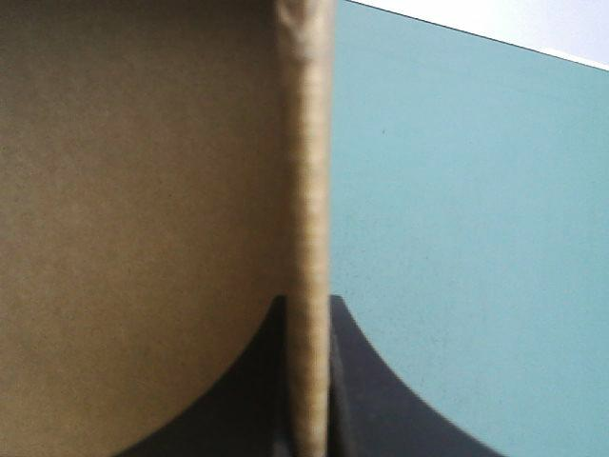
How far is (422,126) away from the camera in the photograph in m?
0.454

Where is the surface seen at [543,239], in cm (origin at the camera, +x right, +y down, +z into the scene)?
(22.0, 3.0, 43.3)

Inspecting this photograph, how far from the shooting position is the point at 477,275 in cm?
41.2

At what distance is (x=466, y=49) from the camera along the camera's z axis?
492 millimetres

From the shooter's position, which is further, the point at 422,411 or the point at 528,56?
the point at 528,56

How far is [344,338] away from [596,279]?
1.382 feet

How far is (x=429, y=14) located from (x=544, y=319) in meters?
0.324

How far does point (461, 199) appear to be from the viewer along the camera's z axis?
0.434 meters

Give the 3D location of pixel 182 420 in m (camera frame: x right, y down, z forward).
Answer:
(-0.017, 0.031, 0.068)

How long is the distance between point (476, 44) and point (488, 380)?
331 mm

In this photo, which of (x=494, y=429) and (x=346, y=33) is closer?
(x=494, y=429)

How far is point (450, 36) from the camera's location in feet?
1.622

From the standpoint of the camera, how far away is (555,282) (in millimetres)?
421

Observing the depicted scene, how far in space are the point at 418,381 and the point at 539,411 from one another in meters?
0.102

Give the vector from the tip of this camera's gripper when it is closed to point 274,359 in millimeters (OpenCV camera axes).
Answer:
(-7, -4, -36)

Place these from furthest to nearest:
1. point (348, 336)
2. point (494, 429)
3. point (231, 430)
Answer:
1. point (494, 429)
2. point (348, 336)
3. point (231, 430)

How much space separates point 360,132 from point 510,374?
0.243 metres

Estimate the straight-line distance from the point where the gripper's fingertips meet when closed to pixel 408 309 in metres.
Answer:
0.289

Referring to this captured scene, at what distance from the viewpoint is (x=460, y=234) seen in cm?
42.2

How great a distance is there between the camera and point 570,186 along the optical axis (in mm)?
456

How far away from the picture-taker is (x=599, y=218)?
1.472 ft

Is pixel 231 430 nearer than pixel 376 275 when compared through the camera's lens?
Yes

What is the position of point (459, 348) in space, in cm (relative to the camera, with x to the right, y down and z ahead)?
(12.8, 11.7, 38.8)

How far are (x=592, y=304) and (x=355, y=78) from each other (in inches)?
11.70

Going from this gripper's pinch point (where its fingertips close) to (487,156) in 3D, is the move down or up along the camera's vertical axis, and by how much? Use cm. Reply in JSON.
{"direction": "up", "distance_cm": 8.0}

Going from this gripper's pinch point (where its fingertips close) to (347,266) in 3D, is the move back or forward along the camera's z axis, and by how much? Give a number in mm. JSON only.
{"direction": "forward", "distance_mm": 275}

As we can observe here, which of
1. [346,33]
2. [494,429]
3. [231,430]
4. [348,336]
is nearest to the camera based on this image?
[231,430]
